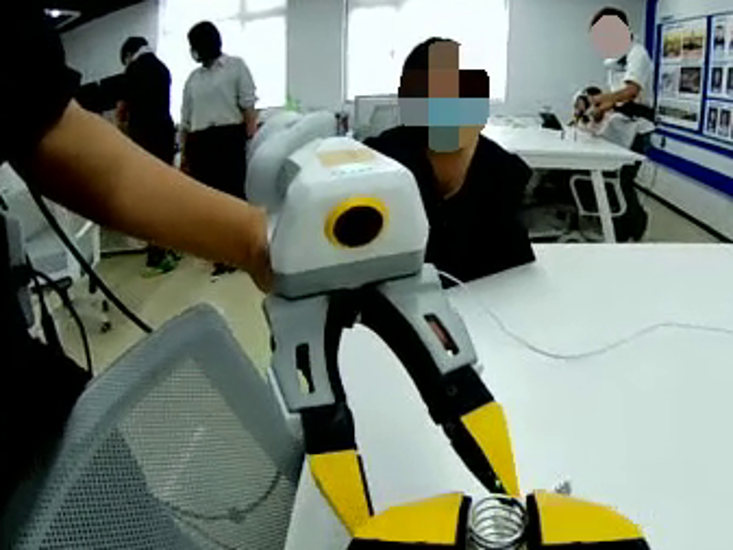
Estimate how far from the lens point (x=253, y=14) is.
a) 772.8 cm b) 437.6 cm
b
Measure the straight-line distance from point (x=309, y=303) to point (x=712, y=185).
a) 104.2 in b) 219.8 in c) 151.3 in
c
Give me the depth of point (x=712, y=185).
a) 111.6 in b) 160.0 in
a
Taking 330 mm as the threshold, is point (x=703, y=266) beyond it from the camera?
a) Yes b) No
a
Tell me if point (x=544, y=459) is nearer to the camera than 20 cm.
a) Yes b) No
b
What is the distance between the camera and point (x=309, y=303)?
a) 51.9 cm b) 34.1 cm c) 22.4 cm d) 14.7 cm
c
